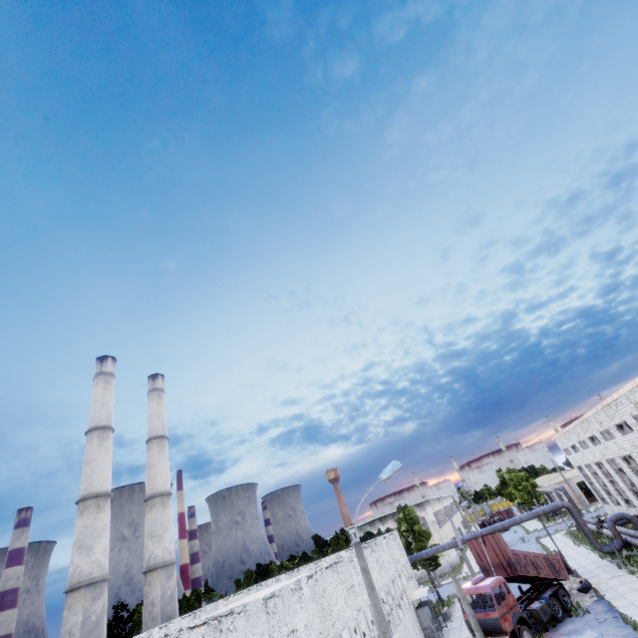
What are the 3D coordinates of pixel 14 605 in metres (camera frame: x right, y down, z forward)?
(-64.26, 60.48, 67.31)

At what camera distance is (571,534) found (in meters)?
41.7

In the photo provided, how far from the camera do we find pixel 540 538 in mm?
48219

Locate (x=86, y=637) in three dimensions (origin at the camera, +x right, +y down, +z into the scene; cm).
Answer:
(-1638, 2242, 2245)

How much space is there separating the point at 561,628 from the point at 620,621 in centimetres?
354

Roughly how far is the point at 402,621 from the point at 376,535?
49.6ft

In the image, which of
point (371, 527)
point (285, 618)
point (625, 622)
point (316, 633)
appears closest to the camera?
point (285, 618)

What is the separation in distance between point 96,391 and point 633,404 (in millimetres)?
48883

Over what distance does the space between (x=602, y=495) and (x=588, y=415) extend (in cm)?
2196

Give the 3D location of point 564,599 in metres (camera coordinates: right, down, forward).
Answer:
(17.56, 20.05, 22.80)

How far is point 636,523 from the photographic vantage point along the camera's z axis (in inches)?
1102

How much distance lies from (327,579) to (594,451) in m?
37.0

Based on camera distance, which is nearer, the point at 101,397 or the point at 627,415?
the point at 627,415

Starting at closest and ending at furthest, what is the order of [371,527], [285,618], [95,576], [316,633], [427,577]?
[285,618], [316,633], [95,576], [427,577], [371,527]

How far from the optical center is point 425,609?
2756 cm

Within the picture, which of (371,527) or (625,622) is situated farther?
(371,527)

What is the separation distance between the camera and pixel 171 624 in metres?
27.2

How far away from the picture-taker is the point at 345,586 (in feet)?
63.5

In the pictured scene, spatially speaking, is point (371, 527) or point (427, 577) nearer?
point (427, 577)

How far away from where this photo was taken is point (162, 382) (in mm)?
41688

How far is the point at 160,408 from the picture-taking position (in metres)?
39.2

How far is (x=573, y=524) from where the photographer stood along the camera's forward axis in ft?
160

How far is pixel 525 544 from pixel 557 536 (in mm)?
5035
